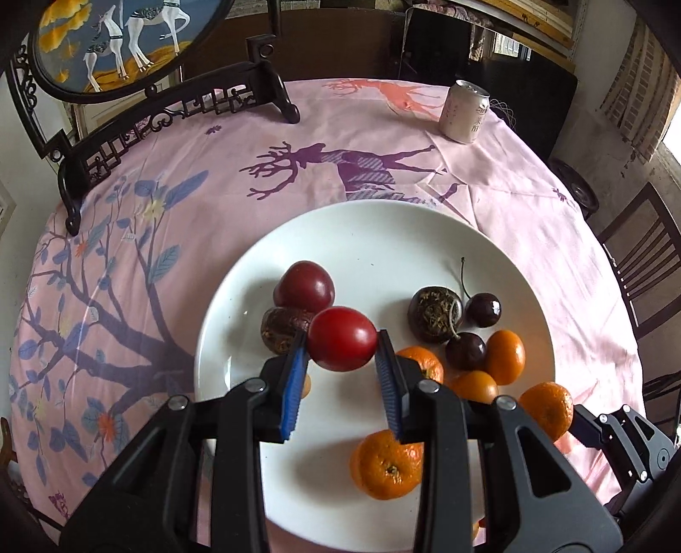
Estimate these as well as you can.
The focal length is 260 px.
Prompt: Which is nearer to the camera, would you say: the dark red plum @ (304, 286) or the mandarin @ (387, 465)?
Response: mandarin

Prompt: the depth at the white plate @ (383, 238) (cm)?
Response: 21.1

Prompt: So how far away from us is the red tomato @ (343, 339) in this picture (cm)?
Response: 10.3

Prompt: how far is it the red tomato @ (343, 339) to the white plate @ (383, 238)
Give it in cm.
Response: 12.5

